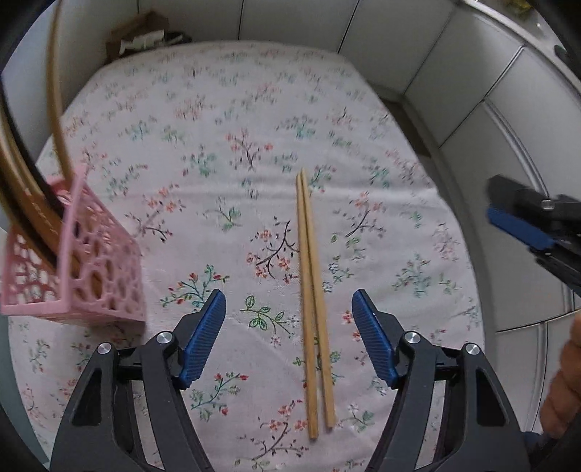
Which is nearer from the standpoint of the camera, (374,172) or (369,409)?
(369,409)

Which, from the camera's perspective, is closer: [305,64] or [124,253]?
[124,253]

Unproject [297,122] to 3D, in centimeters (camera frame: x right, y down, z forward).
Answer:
(0.8, -14.3, 25.2)

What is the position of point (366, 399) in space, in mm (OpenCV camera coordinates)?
(65, 138, 147)

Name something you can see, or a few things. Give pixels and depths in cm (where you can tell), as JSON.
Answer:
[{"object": "floral cloth", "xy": [225, 120], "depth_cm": 23.2}, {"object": "pink basket", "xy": [91, 269]}]

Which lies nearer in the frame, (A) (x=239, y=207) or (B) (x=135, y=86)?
(A) (x=239, y=207)

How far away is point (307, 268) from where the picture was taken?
7.22 inches

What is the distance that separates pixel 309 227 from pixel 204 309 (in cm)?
12.7

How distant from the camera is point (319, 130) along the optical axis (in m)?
0.255

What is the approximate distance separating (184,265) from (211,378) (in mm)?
91

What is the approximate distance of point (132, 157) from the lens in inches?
7.48

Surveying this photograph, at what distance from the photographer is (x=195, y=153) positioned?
207 mm

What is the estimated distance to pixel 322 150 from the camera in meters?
0.242

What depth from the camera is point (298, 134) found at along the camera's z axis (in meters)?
0.245

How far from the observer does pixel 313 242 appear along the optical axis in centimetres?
19.4

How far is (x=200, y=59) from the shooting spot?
280mm

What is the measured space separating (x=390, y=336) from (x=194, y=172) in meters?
0.208

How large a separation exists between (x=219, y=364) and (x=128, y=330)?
3.12 inches
